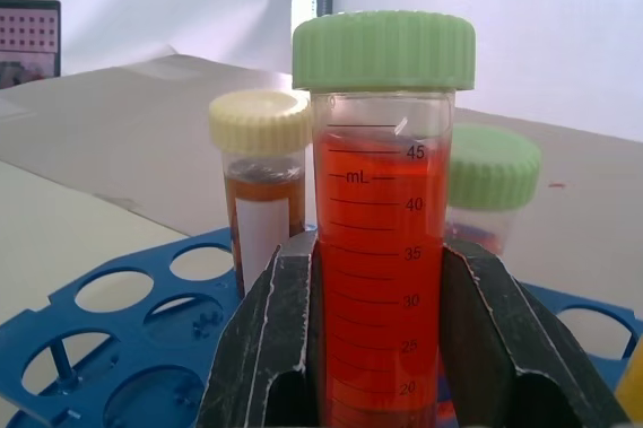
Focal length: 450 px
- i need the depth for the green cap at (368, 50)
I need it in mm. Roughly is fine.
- ~72 millimeters
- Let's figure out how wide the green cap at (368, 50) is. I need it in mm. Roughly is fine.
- ~12 millimeters
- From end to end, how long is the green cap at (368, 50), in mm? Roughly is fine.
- ~32 millimeters
